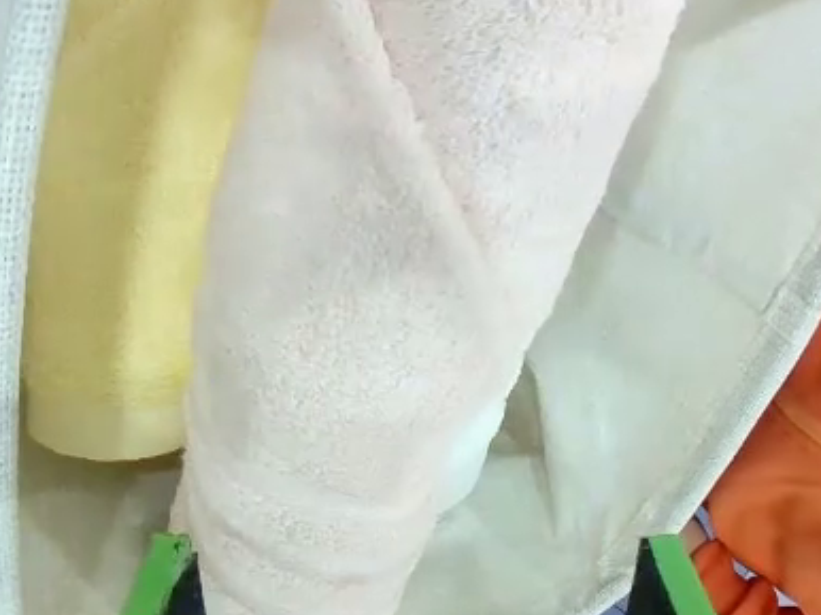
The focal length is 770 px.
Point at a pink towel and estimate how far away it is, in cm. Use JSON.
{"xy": [407, 226], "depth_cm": 13.1}
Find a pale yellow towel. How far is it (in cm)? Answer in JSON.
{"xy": [152, 98], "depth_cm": 15.5}
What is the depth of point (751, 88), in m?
0.218
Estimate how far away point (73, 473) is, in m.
0.232
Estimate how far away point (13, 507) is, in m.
0.124
